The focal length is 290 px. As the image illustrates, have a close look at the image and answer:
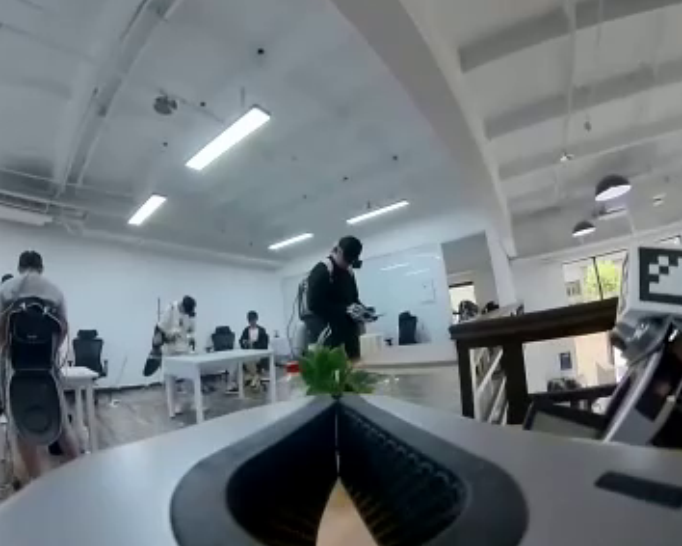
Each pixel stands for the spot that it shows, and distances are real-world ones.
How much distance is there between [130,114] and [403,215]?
16.457 ft

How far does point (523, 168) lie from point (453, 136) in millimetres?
4094

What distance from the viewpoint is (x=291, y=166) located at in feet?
15.24

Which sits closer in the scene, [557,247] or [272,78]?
[272,78]

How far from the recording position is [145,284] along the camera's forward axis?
5.22 meters

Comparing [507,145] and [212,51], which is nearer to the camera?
[212,51]

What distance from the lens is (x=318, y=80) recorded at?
2881mm

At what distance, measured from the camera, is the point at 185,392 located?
413.8 centimetres

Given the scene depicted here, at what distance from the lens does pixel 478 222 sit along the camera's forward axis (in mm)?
5221

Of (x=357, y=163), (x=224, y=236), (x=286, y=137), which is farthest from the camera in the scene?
(x=224, y=236)

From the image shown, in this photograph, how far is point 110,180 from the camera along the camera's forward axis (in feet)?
13.06

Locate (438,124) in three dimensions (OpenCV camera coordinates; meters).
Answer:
(0.591, -0.892, 1.582)

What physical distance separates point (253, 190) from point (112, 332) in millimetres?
3819

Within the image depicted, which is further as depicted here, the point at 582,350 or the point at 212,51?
the point at 582,350

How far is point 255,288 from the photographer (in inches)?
280.47

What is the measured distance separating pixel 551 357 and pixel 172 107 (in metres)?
8.41

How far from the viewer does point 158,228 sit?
5216 mm

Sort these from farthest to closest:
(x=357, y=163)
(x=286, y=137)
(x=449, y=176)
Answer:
1. (x=449, y=176)
2. (x=357, y=163)
3. (x=286, y=137)

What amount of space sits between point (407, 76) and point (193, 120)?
10.277 feet

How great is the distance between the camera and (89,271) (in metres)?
4.39

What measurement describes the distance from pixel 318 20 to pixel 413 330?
16.807ft

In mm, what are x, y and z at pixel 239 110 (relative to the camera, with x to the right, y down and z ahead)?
(-1255, -2001, 3184)

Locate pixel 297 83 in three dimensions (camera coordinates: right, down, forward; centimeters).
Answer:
(-48.8, -213.8, 289.6)
